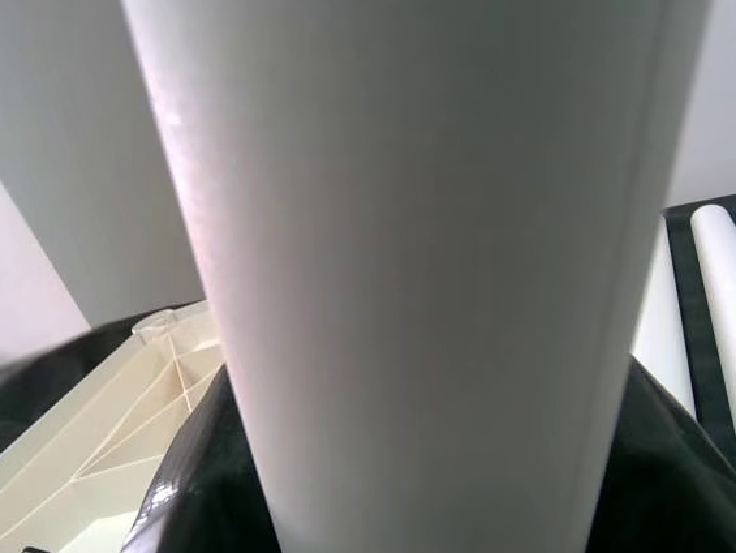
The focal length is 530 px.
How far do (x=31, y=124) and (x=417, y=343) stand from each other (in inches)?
37.11

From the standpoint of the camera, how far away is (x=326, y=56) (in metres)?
0.040

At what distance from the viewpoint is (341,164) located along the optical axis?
0.044m

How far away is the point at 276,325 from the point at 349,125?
0.022 m

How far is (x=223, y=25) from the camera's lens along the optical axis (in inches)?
1.63

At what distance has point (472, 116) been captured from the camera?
43 mm

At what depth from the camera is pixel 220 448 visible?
0.062 meters

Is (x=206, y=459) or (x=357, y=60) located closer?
(x=357, y=60)

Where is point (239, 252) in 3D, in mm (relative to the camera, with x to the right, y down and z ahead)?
(-13, -2, 52)

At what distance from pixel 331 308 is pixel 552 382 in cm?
2.6

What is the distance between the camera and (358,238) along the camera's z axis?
0.153ft

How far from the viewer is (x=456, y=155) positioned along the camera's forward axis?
0.143 ft

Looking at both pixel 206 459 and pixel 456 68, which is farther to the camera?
pixel 206 459

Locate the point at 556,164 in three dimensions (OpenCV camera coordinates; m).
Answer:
(0.016, -0.010, 0.046)

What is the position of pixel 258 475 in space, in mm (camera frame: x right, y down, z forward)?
(-13, 23, 60)

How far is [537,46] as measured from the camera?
41mm

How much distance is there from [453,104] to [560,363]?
0.099ft

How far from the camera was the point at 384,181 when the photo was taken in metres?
0.044

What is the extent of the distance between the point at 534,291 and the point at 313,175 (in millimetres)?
24
